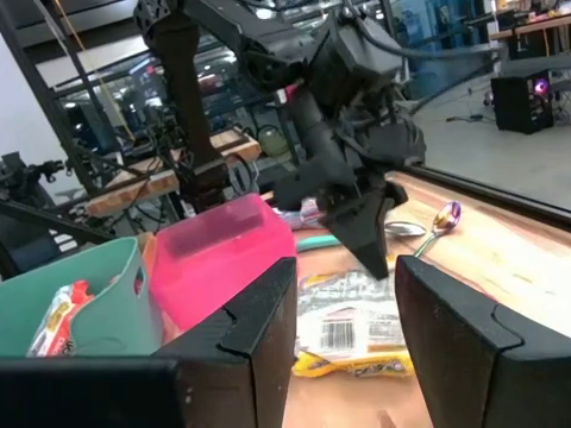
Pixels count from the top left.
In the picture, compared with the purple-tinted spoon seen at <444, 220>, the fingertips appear lower.
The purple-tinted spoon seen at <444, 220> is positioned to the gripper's right.
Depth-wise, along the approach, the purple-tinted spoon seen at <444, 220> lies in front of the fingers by 37.4 cm.
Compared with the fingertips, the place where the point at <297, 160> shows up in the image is higher.
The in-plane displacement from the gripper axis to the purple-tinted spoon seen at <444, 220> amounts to 15.5 cm to the right and 13.2 cm down.
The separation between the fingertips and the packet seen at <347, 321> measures 23.5 cm.
